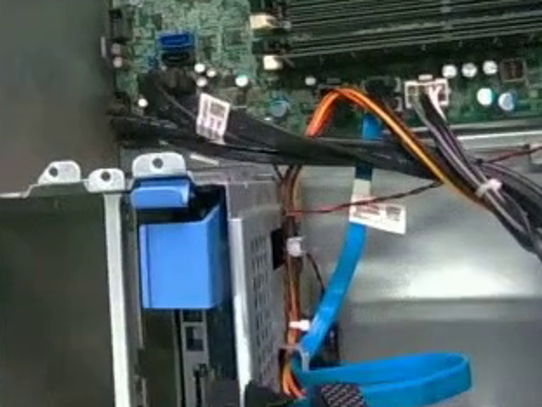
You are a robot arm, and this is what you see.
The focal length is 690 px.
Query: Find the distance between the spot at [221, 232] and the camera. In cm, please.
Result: Maybe 21.9cm.
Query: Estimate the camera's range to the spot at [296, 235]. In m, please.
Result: 0.289m or so.
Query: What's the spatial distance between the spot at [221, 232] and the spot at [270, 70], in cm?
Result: Somewhere around 14.7cm.
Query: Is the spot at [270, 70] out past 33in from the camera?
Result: No
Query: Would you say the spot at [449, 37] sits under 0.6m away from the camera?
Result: Yes
